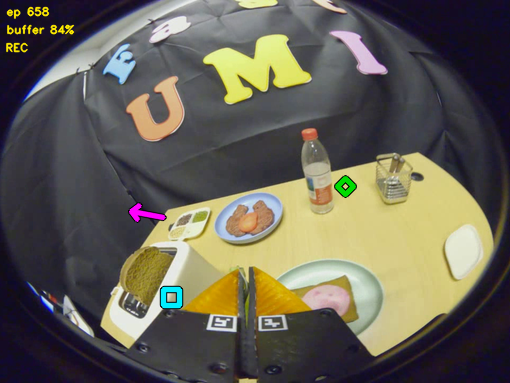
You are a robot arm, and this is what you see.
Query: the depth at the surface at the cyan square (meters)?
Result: ~0.145 m
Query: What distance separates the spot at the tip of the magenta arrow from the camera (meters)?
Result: ~0.805 m
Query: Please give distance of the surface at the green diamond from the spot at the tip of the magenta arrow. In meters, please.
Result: ~1.068 m
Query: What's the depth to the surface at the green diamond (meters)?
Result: ~0.501 m
